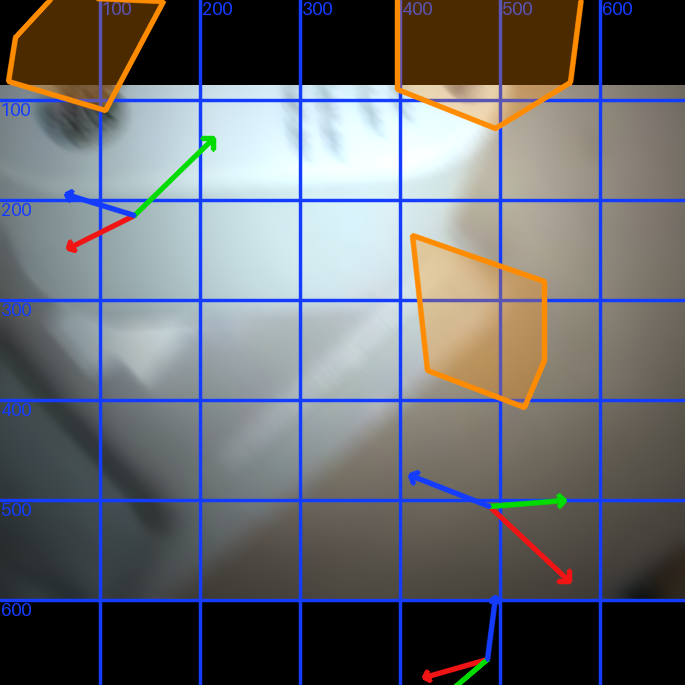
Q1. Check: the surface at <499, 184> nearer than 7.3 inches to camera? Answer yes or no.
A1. No.

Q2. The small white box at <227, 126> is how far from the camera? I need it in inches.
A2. 3.6 inches.

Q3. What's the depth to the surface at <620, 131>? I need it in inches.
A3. 14.0 inches.

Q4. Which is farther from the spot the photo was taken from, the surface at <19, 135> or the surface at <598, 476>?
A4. The surface at <598, 476>.

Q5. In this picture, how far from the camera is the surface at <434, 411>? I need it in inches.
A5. 15.3 inches.

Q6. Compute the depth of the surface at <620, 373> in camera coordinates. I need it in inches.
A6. 15.0 inches.

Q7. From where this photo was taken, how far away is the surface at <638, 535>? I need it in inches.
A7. 15.8 inches.

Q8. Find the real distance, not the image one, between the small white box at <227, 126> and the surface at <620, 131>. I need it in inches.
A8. 12.2 inches.

